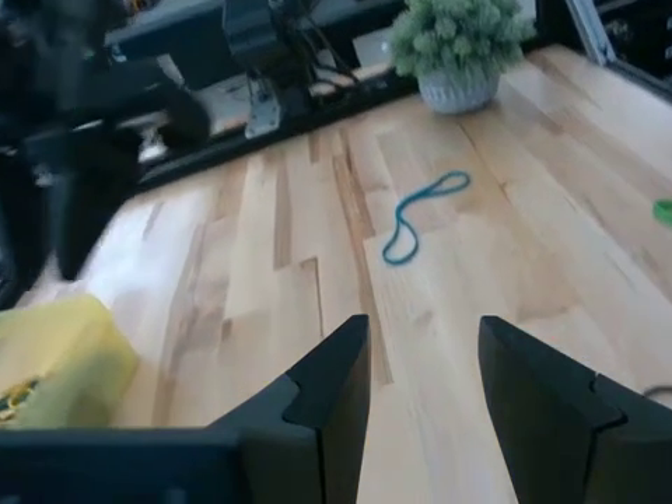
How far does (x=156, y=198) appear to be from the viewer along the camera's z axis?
645 millimetres

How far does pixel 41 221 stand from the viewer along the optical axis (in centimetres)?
28.6

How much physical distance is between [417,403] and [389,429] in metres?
0.022

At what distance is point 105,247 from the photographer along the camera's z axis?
1.911 ft

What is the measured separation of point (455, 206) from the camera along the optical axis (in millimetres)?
398

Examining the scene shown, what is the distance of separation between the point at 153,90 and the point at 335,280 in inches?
7.77

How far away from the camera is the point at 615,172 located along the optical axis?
35.5 centimetres

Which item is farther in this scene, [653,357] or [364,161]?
[364,161]

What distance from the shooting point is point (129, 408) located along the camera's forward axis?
35.7 cm

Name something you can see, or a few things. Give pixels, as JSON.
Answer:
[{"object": "grey-blue band", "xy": [399, 213]}]

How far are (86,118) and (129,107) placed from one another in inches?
0.93

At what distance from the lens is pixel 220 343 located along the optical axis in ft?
1.232

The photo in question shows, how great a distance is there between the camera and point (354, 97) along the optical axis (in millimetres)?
619

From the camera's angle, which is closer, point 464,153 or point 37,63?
point 37,63

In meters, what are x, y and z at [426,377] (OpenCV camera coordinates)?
(0.057, 0.079, 0.280)

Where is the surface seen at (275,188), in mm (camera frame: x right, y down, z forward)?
(-69, -75, 543)

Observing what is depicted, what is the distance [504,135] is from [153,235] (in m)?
0.416

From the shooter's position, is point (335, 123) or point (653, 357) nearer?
point (653, 357)
